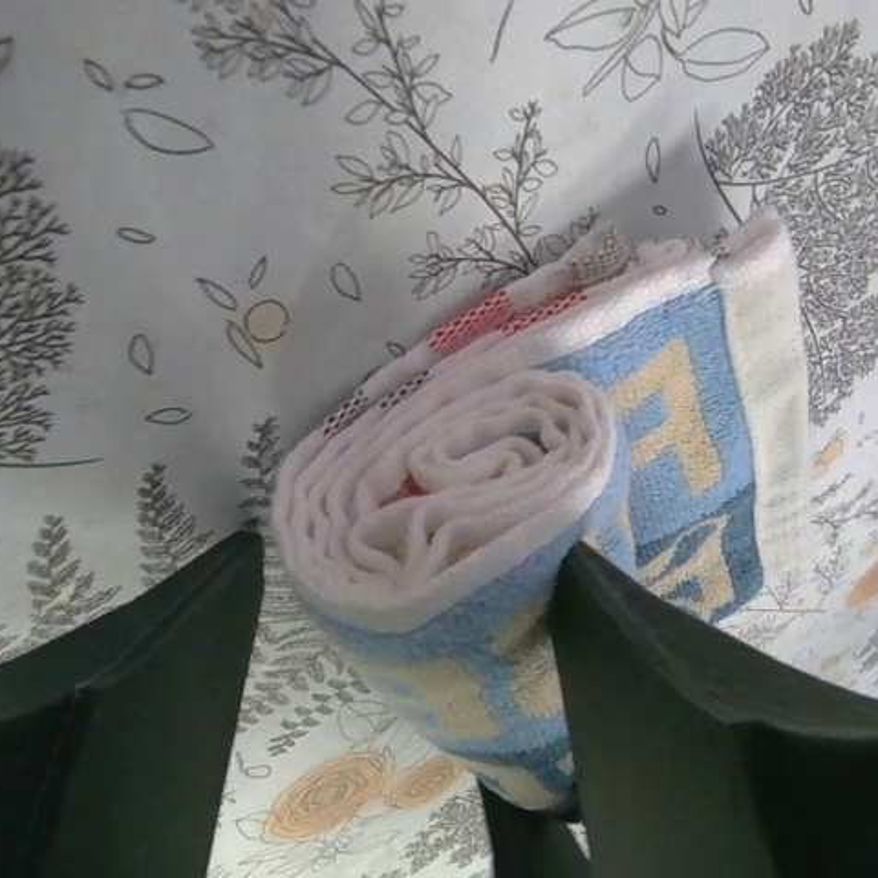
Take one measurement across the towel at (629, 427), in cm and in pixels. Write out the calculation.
Real size ≈ 11.0 cm
Opposite edges: (373, 684), (795, 263)
Size in the image = √((795 − 373)² + (684 − 263)²) = 596 px
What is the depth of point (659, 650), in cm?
8.9
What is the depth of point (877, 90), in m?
0.162
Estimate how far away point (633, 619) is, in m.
0.100
